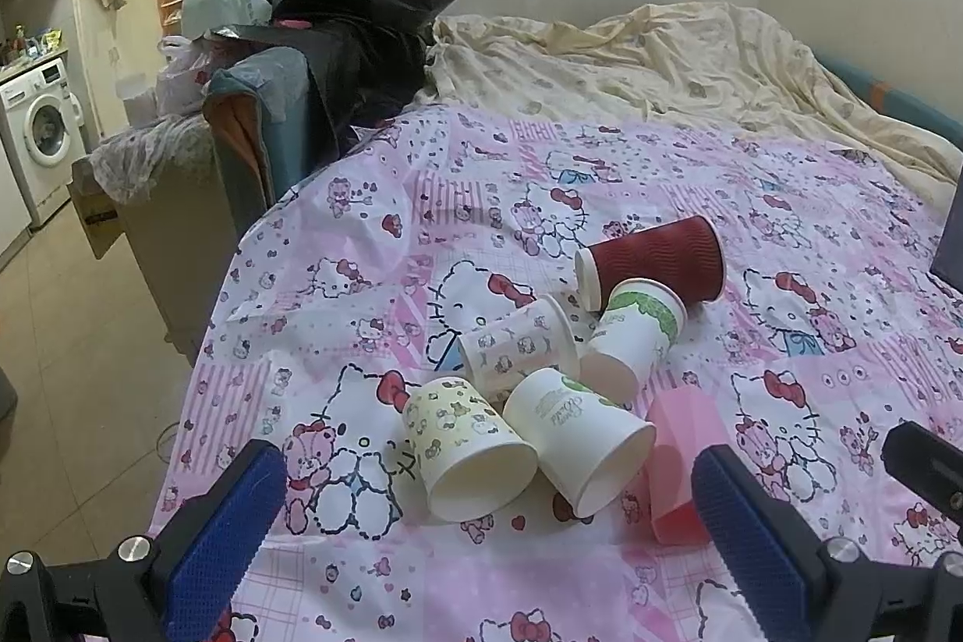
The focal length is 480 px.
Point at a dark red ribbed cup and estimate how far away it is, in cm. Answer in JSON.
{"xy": [655, 269], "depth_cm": 40.6}
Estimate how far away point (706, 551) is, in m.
0.265
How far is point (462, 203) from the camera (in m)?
0.554
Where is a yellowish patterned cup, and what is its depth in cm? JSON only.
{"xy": [465, 455], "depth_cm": 24.8}
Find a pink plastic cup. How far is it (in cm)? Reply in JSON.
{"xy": [680, 472], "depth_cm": 25.8}
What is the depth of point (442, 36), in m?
1.351
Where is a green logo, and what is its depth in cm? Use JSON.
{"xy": [581, 441], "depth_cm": 26.1}
